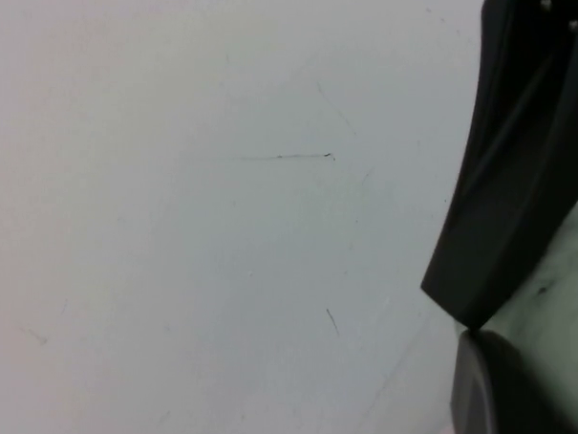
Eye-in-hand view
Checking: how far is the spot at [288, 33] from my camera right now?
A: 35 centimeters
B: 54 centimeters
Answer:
B: 54 centimeters
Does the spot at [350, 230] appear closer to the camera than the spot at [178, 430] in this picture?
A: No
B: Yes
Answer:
A: No
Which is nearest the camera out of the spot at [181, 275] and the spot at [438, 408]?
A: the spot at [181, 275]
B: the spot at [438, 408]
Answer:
A: the spot at [181, 275]
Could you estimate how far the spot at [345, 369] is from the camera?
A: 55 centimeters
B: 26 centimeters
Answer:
A: 55 centimeters
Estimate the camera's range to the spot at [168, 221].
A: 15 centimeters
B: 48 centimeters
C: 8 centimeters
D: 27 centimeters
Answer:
B: 48 centimeters
